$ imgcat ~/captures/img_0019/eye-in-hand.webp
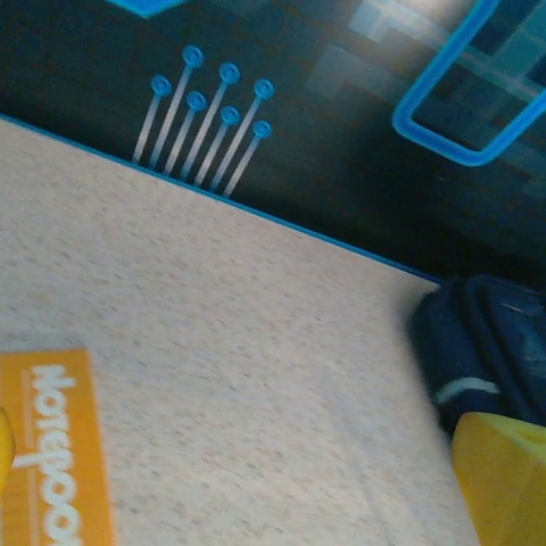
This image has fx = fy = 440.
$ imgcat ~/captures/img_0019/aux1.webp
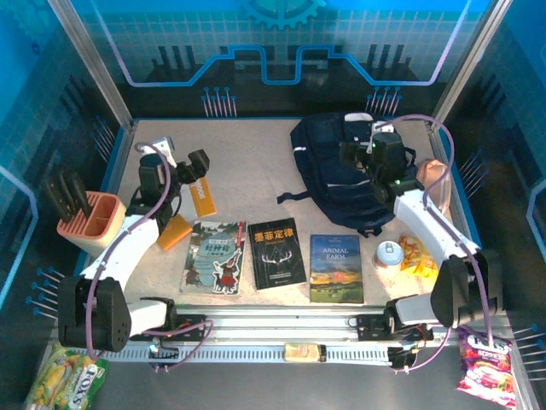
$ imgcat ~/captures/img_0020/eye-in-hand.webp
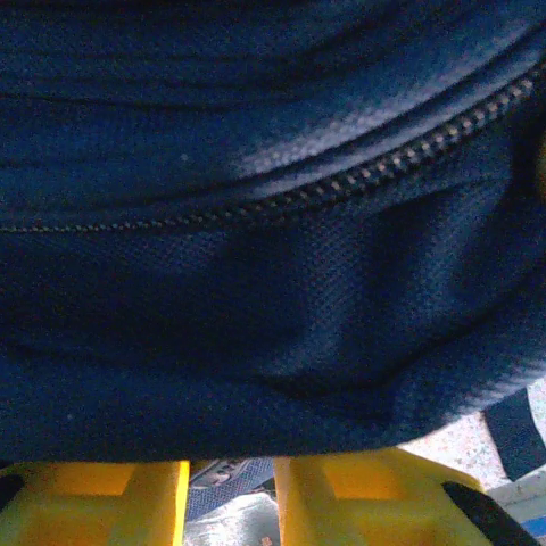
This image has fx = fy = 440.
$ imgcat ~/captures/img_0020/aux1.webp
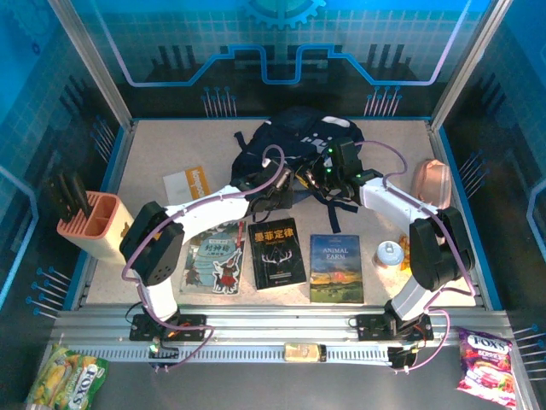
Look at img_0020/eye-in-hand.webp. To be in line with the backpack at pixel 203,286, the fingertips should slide 0.4 centimetres to the left.
